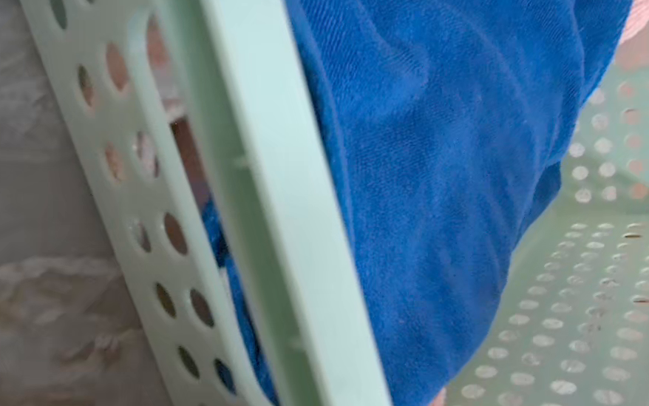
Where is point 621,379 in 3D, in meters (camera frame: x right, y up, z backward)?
(0.113, -0.064, -0.203)

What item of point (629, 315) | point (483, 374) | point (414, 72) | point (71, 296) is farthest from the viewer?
point (629, 315)

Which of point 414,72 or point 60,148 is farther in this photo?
point 414,72

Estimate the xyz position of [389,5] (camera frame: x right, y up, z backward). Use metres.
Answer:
(0.018, 0.052, -0.147)

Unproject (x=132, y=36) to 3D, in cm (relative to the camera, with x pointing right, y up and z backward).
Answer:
(-3.2, 2.5, -7.9)

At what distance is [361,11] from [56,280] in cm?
9.4

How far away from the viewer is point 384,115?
13.6 cm

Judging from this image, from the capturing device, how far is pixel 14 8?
0.107 meters

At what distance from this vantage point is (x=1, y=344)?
100 mm

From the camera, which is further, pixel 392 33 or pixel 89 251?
pixel 392 33

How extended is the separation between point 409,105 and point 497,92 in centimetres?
4.6

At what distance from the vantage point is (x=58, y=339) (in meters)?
0.109

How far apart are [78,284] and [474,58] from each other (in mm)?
132

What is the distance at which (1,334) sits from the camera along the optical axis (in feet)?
0.328

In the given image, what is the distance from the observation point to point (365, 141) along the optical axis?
0.134 metres

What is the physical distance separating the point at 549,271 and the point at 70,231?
257 millimetres

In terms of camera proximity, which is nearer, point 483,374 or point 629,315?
point 483,374

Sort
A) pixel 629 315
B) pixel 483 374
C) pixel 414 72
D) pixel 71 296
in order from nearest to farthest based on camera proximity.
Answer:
pixel 71 296, pixel 414 72, pixel 483 374, pixel 629 315

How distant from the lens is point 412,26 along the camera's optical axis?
0.151 meters

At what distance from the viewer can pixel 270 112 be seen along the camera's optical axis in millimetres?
63

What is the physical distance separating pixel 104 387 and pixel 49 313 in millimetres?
23

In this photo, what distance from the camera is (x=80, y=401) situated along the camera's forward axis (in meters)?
0.112
